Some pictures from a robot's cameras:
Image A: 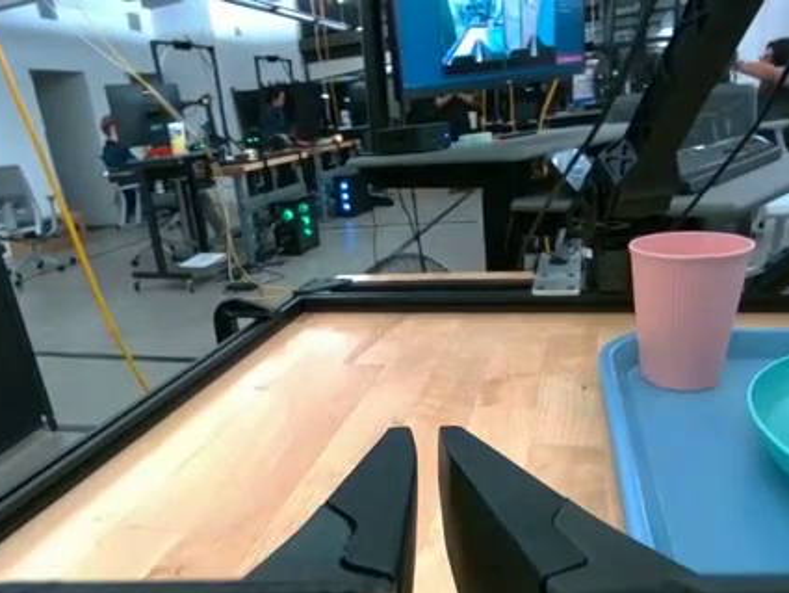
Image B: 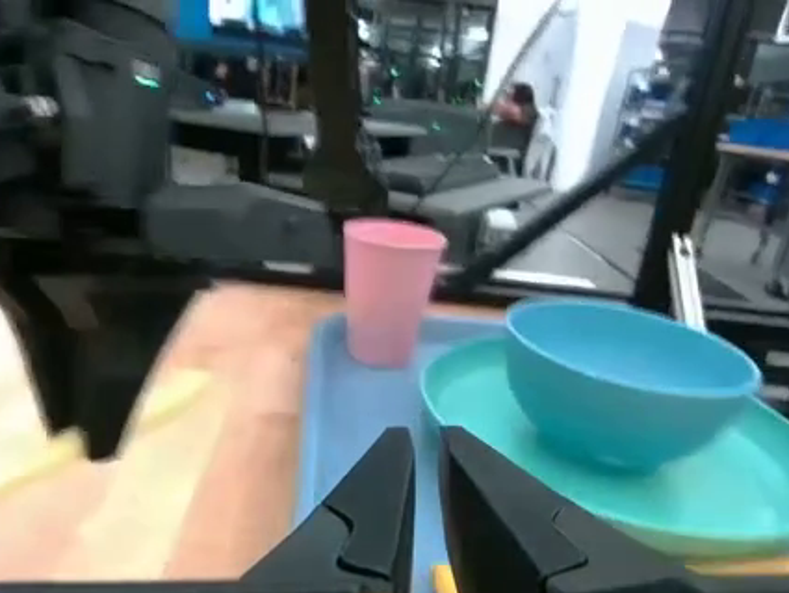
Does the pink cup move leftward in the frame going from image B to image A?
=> No
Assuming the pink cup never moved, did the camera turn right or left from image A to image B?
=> Right
